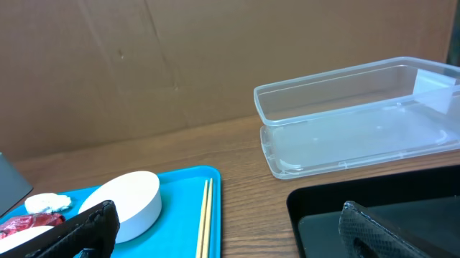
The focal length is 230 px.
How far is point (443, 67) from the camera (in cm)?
38.9
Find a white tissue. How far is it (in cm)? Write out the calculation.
Position in the image: (48, 203)
Opposite edges: (24, 203), (70, 201)
Apparent size = √((70 − 24)² + (203 − 201)²) = 46 px
True size ≈ 8.6 cm
Depth = focal length × true size / apparent size = 230 × 8.6 / 46 = 43.0 cm
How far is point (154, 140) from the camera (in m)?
0.635
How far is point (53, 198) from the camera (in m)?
0.424
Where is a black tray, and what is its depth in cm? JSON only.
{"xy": [427, 188], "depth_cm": 28.2}
